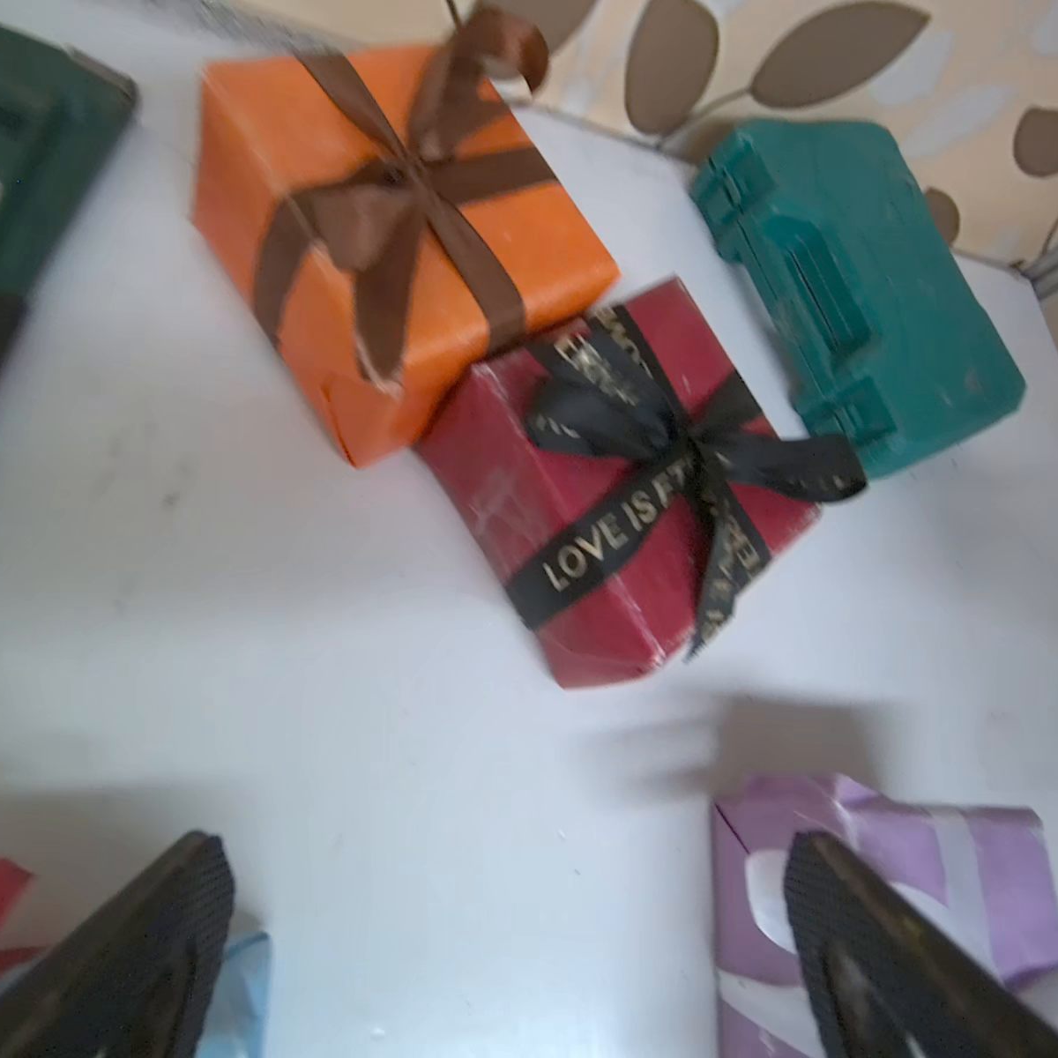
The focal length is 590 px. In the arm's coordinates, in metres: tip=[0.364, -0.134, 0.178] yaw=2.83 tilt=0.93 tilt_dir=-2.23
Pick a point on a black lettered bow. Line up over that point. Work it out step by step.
Black lettered bow: at (681, 440)
Spot straight below the gripper: (340, 819)
Gap right in the picture: about 0.110 m
Gap up in the picture: about 0.135 m
Picture right, in the arm's axes = (cos(yaw), sin(yaw)) = (cos(2.83), sin(2.83)) = (-0.952, 0.307)
Picture up, in the arm's axes = (-sin(yaw), cos(yaw)) = (-0.307, -0.952)
Move = gap right * picture right + gap up * picture up = 0.110 * (-0.952, 0.307) + 0.135 * (-0.307, -0.952) = (-0.146, -0.095) m
Target = tip + move = (0.364, -0.134) + (-0.146, -0.095) = (0.218, -0.229) m
Distance to move = sqrt((-0.146)^2 + (-0.095)^2) = 0.174 m
Already lined up (within 0.02 m)? 0.174 >= 0.02, so no
